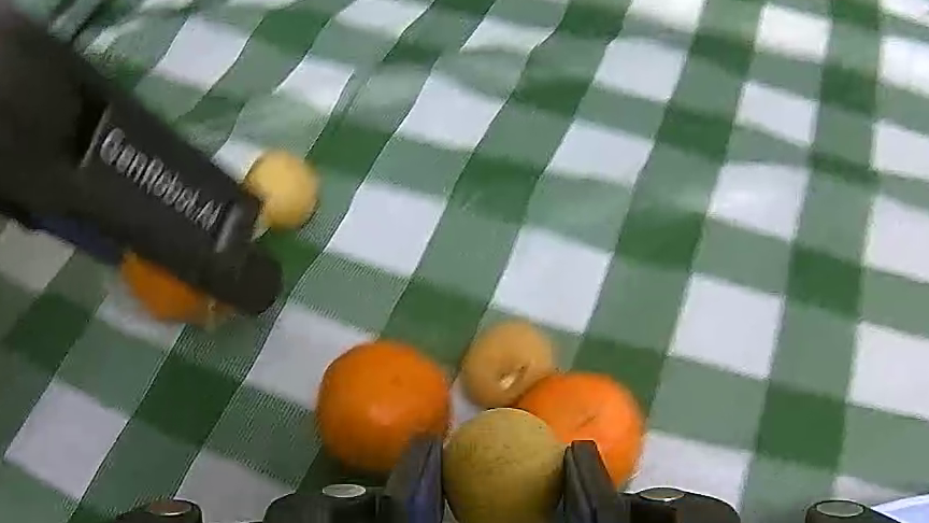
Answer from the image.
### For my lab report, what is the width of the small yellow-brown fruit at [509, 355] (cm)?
About 2.9 cm

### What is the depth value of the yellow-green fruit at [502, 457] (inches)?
About 5.3 in

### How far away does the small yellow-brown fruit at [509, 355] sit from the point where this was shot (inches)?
About 9.1 in

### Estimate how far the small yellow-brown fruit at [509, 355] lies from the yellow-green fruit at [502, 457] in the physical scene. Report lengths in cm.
About 9.8 cm

